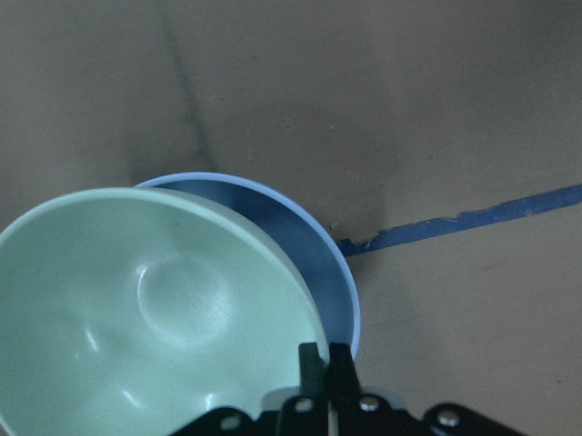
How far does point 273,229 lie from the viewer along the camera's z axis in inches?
8.67

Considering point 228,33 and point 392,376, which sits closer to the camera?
point 228,33

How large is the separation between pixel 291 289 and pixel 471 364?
0.14 meters

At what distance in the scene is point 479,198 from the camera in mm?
219

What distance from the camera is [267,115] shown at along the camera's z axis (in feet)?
0.72

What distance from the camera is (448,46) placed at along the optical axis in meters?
0.20

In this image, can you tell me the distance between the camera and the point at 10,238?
0.14 metres

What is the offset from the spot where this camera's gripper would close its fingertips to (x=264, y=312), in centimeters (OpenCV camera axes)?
(-2.5, -1.7, 2.5)

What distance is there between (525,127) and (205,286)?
174 millimetres

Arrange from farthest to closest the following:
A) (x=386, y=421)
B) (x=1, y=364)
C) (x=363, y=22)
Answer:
(x=363, y=22) > (x=1, y=364) > (x=386, y=421)

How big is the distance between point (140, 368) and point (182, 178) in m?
0.09

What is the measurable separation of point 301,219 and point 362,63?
8.3cm

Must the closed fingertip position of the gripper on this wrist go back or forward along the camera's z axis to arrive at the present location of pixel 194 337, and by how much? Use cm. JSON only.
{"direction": "forward", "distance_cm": 4.3}

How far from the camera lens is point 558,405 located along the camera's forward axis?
24.6 centimetres

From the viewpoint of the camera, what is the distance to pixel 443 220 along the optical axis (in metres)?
0.22

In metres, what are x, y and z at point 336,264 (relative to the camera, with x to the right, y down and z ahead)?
(0.020, 0.025, 0.210)

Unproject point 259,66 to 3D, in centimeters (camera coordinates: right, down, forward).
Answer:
(-1.9, -7.5, 21.3)

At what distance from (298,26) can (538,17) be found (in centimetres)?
11.3

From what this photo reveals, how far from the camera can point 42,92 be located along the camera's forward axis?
0.744ft

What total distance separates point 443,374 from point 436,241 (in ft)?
0.27

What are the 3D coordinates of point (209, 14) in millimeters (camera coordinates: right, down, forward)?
(-43, -100, 209)

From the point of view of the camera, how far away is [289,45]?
0.21 m

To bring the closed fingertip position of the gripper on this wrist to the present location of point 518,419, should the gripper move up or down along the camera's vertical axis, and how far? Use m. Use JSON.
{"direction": "down", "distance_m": 0.063}

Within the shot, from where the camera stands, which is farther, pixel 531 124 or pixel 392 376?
pixel 392 376

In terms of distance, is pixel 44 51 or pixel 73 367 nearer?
pixel 73 367

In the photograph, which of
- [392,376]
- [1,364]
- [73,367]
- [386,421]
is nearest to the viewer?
[386,421]

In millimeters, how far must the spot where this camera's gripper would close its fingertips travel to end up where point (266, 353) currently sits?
37
